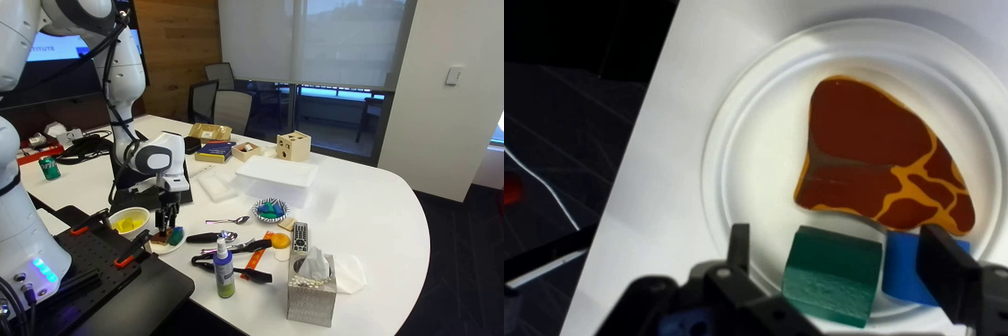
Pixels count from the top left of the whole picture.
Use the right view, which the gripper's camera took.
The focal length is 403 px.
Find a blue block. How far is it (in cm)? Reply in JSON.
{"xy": [901, 269], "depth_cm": 18.2}
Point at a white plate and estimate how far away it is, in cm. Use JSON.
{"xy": [761, 137], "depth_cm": 20.2}
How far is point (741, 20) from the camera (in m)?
0.195
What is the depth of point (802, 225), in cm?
20.3
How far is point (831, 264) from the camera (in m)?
0.179
